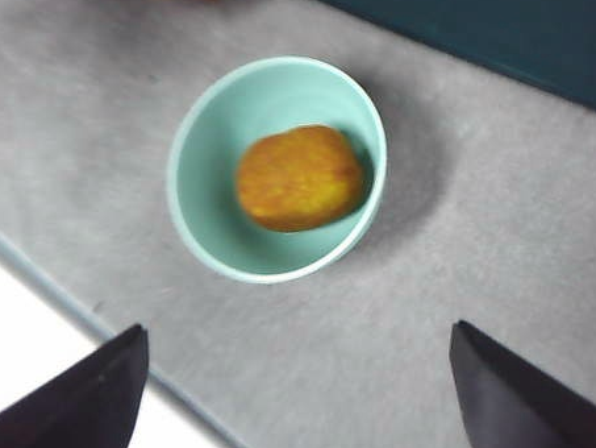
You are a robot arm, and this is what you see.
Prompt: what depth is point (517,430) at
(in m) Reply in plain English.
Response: The camera sees point (517,430) at a depth of 0.093 meters.

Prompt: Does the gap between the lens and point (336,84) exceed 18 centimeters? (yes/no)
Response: Yes

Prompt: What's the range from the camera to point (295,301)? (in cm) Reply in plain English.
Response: From where the picture was taken, point (295,301) is about 34.3 centimeters away.

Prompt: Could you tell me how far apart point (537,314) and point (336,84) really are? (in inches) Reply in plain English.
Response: The 3D distance between point (537,314) and point (336,84) comes to 6.1 inches.

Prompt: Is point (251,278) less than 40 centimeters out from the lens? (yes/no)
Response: Yes

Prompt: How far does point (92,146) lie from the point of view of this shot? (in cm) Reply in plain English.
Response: Looking through the camera, point (92,146) is about 41.1 centimeters away.

